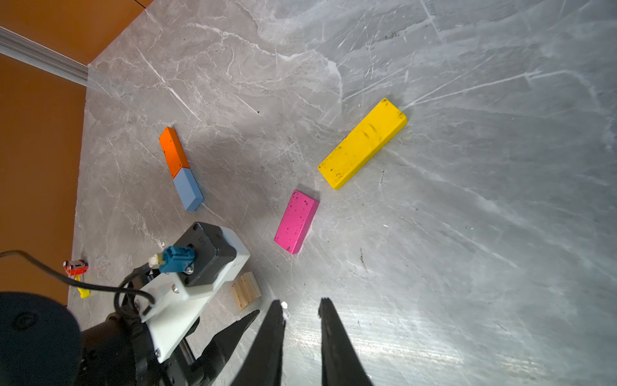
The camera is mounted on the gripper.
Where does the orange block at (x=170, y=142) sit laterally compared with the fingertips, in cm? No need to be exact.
Roughly 23 centimeters to the left.
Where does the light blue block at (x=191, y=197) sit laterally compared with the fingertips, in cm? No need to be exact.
Roughly 17 centimeters to the left.
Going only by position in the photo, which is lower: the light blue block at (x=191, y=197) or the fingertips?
The fingertips are lower in the photo.
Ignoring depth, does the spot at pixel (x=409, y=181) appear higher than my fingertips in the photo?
Yes.
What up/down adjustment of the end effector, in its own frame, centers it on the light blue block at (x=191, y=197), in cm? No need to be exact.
You'd move 7 centimeters down.
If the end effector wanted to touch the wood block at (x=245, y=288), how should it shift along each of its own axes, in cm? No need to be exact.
Move 7 centimeters to the left, 13 centimeters down and 12 centimeters forward.
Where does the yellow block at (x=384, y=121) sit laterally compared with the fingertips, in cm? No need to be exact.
Roughly 8 centimeters to the right.
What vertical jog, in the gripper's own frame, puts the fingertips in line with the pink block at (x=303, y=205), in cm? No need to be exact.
Move the gripper 3 centimeters down.
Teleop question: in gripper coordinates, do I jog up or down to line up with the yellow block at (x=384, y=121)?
Move the gripper up.
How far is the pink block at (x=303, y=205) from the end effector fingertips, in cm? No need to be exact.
Close to 14 centimeters.
